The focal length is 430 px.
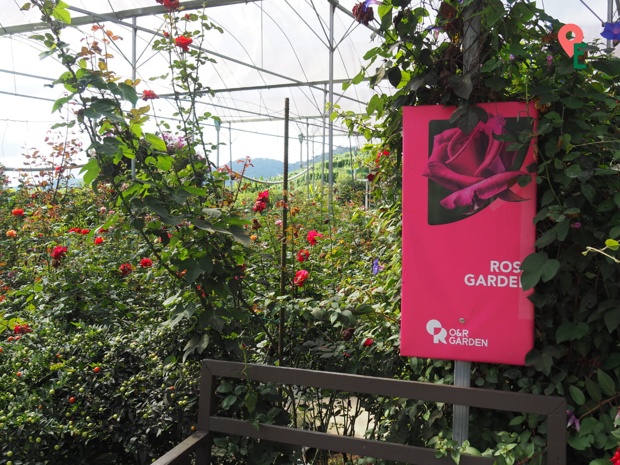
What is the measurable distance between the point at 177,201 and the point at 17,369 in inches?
40.4

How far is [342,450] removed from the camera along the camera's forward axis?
139cm

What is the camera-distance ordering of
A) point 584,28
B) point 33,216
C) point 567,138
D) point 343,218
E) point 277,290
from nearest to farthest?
point 567,138 < point 277,290 < point 33,216 < point 343,218 < point 584,28

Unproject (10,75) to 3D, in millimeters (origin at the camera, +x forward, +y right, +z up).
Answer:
(7797, -5404, 2830)

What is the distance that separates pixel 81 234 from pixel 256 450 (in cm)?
204

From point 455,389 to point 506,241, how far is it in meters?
0.47

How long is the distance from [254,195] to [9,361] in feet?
29.2

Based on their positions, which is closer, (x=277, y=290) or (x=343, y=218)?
(x=277, y=290)

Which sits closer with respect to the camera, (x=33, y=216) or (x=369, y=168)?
(x=369, y=168)

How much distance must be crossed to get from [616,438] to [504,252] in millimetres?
556

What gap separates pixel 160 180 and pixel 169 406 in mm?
870

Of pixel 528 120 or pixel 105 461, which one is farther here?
pixel 105 461

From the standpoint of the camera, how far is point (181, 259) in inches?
67.7

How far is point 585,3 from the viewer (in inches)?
210

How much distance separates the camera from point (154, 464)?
138 centimetres

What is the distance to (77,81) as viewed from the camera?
1.49 metres

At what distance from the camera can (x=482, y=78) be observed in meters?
1.35

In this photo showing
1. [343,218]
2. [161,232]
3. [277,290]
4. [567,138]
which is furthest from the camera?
[343,218]

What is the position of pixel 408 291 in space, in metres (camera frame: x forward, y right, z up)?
(1.38, 0.31, -0.19)

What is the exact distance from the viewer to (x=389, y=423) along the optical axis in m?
1.61

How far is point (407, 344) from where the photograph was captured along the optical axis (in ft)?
4.53

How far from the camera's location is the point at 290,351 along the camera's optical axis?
6.36 feet

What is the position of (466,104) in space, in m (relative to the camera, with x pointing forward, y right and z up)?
(1.30, 0.47, 0.39)
